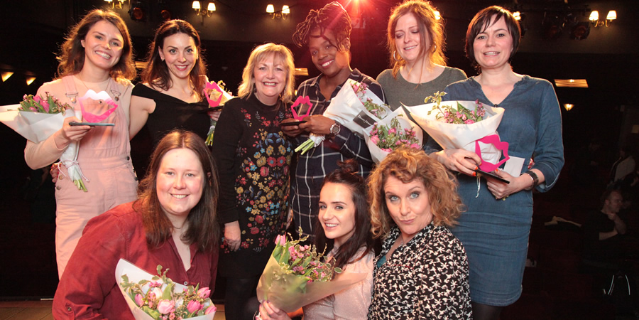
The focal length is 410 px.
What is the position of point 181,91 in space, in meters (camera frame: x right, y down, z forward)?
(-0.84, -0.42, 2.51)

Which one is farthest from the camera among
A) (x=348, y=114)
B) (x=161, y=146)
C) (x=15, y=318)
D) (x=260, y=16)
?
(x=260, y=16)

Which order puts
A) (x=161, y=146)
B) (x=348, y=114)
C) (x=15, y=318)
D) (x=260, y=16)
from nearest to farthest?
(x=161, y=146) < (x=348, y=114) < (x=15, y=318) < (x=260, y=16)

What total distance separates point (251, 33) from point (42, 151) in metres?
6.22

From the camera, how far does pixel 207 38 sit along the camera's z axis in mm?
7703

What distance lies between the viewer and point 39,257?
14.8ft

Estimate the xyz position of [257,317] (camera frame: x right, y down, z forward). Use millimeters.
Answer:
(-251, 634, 1659)

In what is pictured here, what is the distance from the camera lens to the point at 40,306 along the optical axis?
10.8ft

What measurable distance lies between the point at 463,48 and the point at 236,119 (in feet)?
21.7

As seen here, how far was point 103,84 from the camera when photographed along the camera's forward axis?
232 centimetres

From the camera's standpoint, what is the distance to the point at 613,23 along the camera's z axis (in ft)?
23.5

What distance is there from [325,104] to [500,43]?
0.95 metres

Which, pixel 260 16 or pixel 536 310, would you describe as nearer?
pixel 536 310

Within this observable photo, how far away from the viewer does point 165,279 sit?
1.38m

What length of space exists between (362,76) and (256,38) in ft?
19.6

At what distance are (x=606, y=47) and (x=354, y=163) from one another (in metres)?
7.36

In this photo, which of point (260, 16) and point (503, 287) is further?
point (260, 16)

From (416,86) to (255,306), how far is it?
1418mm

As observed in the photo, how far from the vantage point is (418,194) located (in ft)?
5.53

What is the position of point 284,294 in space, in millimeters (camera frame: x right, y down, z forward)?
(-128, 492, 1504)

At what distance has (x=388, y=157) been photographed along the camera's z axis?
1781 millimetres

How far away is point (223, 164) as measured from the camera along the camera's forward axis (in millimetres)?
2164

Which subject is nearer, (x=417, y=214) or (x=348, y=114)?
(x=417, y=214)
